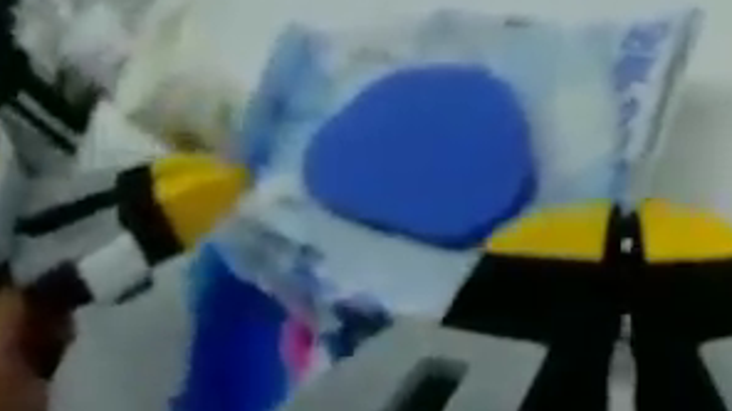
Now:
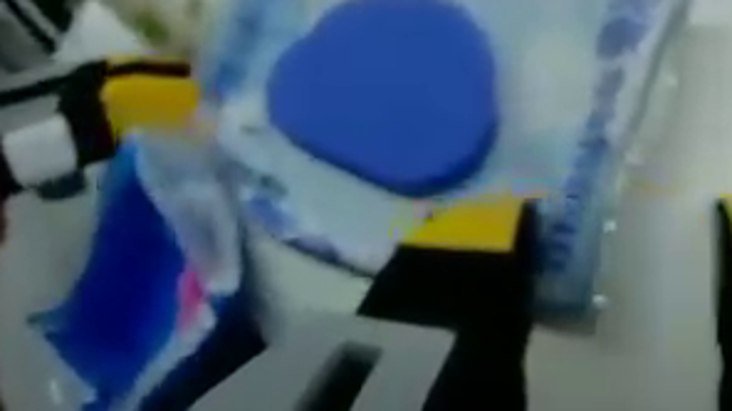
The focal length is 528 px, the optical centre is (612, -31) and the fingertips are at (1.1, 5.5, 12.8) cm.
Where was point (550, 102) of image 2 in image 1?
[578, 144]
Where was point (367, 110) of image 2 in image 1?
[410, 176]
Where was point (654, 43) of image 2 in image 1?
[663, 71]
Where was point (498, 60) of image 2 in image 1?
[529, 117]
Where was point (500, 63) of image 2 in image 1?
[532, 119]
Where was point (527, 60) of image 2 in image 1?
[555, 111]
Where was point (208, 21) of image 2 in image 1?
[238, 117]
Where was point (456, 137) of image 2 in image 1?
[496, 188]
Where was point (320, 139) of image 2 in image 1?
[363, 207]
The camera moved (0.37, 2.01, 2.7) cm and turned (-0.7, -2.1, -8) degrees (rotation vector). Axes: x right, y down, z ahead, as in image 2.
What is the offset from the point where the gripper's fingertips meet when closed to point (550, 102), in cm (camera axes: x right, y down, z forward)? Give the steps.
In image 1: (578, 144)
Lens distortion: too large to triangulate
Depth by eye ≈ 14.6 cm
Right of the camera = (x - centre x) × depth / focal length = (550 - 612) × 14.6 / 528 = -1.7 cm
Down from the camera = (y - centre y) × depth / focal length = (102 - (-31)) × 14.6 / 528 = 3.7 cm
Offset = (right, down, depth) - fingertips = (-1.7, 3.7, 14.6) - (1.1, 5.5, 12.8) = (-2.8, -1.8, 1.8) cm
Between the fingers? no
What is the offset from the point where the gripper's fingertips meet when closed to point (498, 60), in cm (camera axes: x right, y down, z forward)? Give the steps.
In image 1: (529, 117)
Lens distortion: too large to triangulate
Depth by eye ≈ 16.1 cm
Right of the camera = (x - centre x) × depth / focal length = (498 - 612) × 16.1 / 528 = -3.5 cm
Down from the camera = (y - centre y) × depth / focal length = (60 - (-31)) × 16.1 / 528 = 2.8 cm
Offset = (right, down, depth) - fingertips = (-3.5, 2.8, 16.1) - (1.1, 5.5, 12.8) = (-4.6, -2.7, 3.3) cm
Between the fingers? no
